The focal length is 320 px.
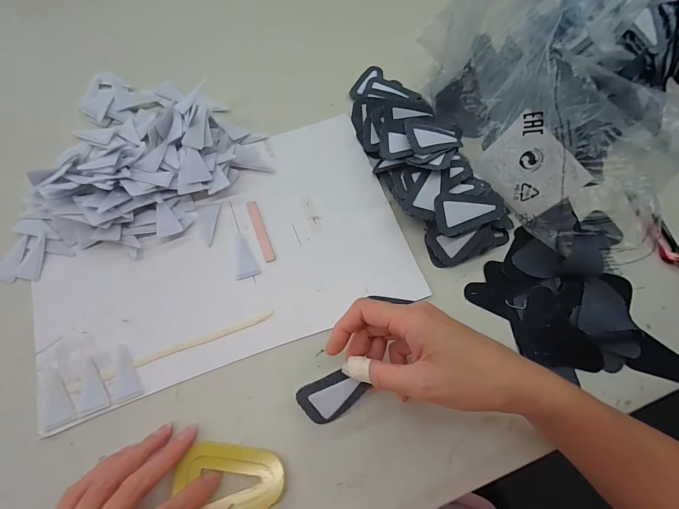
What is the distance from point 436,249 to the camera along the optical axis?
335mm

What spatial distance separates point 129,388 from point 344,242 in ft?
0.785

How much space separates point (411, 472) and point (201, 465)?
0.574 ft

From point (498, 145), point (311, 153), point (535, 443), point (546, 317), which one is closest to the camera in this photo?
point (535, 443)

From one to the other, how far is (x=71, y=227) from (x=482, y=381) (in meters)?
0.403

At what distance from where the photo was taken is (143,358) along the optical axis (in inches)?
11.64

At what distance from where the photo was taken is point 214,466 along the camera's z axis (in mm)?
267

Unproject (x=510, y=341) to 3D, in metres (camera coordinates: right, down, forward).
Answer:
(0.167, 0.085, 0.312)

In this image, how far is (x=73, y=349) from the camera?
294mm

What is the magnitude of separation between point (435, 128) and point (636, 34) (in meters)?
0.277

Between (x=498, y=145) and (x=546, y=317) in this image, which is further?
(x=498, y=145)

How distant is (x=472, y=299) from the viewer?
32.6 centimetres

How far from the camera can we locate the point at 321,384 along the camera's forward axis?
262mm

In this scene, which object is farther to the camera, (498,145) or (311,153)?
(311,153)

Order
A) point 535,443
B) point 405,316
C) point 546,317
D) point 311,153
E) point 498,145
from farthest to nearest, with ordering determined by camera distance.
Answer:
point 311,153, point 498,145, point 546,317, point 535,443, point 405,316

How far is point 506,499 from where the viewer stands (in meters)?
0.437

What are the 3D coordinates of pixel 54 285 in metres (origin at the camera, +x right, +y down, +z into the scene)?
(-0.279, 0.031, 0.314)

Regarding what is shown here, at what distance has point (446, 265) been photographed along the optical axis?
0.333 m

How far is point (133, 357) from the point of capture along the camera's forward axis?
29.5 centimetres

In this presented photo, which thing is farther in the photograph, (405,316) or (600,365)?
(600,365)

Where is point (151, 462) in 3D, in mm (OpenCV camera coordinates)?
(-141, 157, 242)

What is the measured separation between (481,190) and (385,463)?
26.6cm

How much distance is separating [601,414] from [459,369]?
0.107 metres
